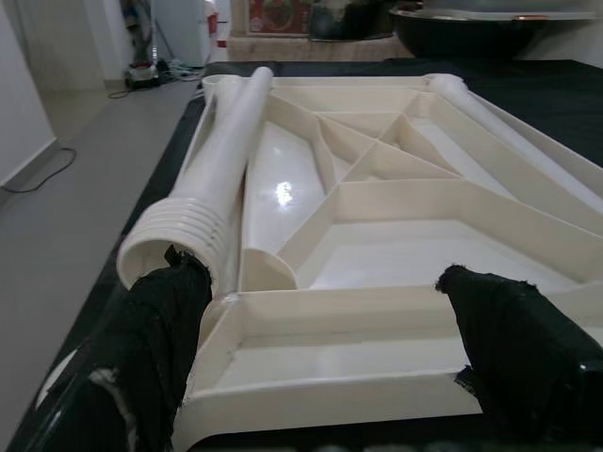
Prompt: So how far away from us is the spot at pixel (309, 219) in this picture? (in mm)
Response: 259 mm.

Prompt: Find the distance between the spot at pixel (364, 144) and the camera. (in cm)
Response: 38.0 cm.

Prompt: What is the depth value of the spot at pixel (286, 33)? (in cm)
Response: 109.2 cm.

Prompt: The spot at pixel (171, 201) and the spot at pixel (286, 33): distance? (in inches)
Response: 41.2 in.

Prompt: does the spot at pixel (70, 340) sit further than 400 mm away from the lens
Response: No.

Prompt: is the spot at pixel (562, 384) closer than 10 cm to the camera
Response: Yes.

